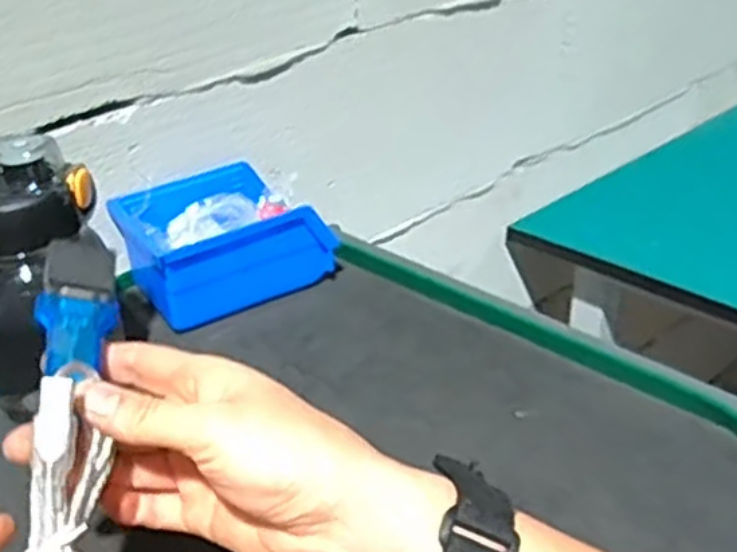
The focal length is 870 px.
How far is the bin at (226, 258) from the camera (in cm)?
63.7
